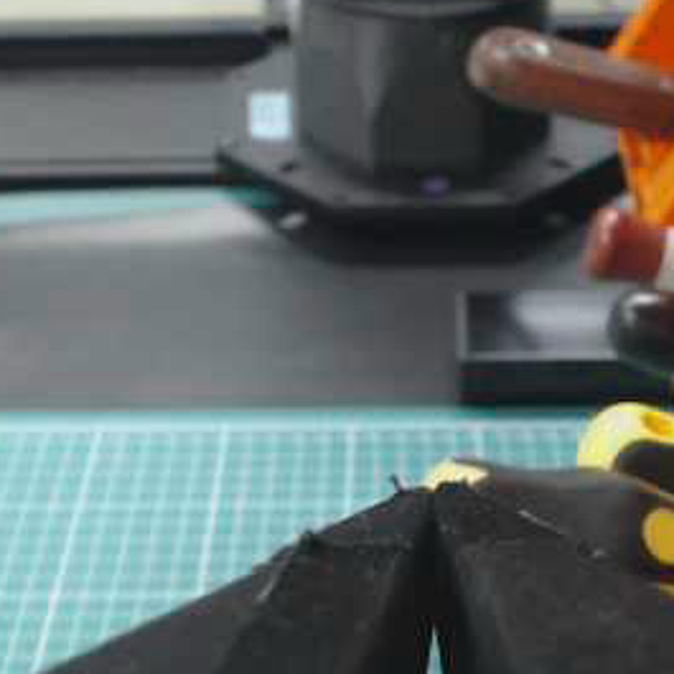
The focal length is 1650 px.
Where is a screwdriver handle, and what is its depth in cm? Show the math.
Location: (525, 69)
Edges: (578, 116), (595, 50)
Size in pixels = sqrt((595 - 578)**2 + (116 - 50)**2) = 68 px
Actual size ~ 1.9 cm
Distance = focal length * actual size / size in pixels = 1650 * 1.9 / 68 = 46.1 cm
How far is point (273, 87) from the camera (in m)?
0.756
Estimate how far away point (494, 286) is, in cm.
65.9
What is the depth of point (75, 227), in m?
0.700
